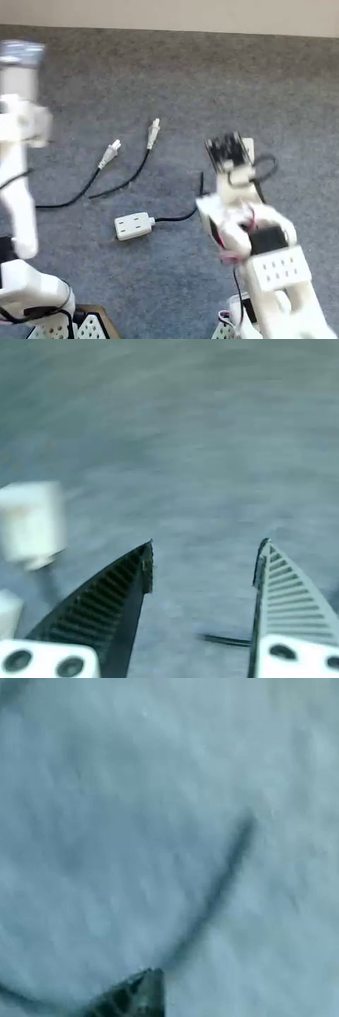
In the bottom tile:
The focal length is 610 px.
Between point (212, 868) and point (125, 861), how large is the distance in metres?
0.029

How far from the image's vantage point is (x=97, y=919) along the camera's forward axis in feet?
0.653

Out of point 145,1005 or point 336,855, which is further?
point 336,855

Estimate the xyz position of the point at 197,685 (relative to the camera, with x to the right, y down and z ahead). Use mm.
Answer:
(10, -56, 218)

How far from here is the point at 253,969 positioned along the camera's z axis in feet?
0.639

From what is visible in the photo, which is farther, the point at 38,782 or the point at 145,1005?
the point at 38,782

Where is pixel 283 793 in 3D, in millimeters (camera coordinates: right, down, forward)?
(39, -18, 208)

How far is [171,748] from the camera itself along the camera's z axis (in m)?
0.212

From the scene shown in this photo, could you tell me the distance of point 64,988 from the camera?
194 millimetres

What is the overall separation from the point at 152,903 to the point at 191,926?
15 millimetres

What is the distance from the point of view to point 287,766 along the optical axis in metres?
0.210

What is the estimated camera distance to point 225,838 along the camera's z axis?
205 millimetres

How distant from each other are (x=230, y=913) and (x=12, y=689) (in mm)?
106

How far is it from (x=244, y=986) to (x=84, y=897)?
0.193ft

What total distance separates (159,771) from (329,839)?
6.2 cm

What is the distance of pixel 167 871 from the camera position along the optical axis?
20.2 centimetres

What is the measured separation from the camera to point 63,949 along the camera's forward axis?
0.197m

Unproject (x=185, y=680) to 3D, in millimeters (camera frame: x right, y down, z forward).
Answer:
(6, -58, 218)

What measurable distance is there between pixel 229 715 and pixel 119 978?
3.79 inches

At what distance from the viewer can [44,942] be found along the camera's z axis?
198mm
